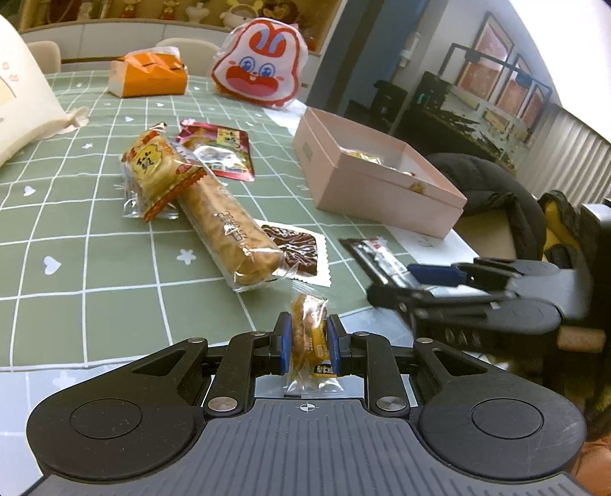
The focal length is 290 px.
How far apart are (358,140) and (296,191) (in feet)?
0.686

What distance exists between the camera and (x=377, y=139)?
0.462 m

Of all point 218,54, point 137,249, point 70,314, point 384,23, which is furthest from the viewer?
point 384,23

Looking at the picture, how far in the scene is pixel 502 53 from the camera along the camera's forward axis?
6.577 ft

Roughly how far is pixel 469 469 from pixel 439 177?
0.426 meters

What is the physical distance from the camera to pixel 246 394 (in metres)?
0.063

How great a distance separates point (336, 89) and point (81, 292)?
3.402 meters

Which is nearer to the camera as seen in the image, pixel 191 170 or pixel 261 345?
pixel 261 345

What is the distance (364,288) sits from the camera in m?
0.231

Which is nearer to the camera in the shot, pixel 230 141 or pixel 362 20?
pixel 230 141

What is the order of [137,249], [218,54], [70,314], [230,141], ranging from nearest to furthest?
[70,314] < [137,249] < [230,141] < [218,54]

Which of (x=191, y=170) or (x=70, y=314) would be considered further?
(x=191, y=170)

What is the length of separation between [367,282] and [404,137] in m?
2.320

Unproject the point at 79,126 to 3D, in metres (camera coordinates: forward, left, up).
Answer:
(0.271, 0.312, 0.173)

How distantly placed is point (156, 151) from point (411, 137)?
2.345 metres

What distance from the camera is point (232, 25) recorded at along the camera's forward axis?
44.14 inches

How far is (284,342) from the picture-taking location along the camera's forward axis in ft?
0.342

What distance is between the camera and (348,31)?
8.208ft

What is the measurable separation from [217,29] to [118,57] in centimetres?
50.1

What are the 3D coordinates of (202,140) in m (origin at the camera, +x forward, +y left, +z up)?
(0.310, 0.125, 0.134)

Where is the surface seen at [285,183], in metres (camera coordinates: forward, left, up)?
(0.323, 0.024, 0.079)

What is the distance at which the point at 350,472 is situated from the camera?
41 mm

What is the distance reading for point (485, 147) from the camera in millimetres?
1646
